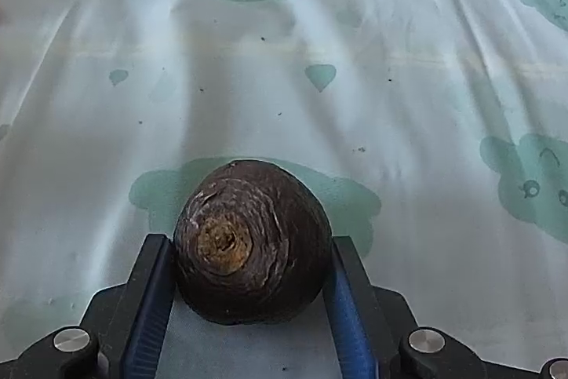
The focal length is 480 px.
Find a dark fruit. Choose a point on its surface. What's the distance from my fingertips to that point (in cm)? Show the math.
Where the fingertips would meet: at (250, 255), depth ~ 12.9 cm
Dark fruit: at (250, 231), depth ~ 10.6 cm
Forward = object depth - fingertip depth = 10.6 - 12.9 = -2.3 cm
Right of the fingertips ~ 0.0 cm
Down from the fingertips ~ -1.2 cm
Distance = sqrt(forward**2 + right**2 + down**2) = sqrt((-2.3)**2 + 0.0**2 + (-1.2)**2) = 2.6 cm
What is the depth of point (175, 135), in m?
0.16
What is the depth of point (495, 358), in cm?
10.7
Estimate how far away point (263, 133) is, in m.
0.16
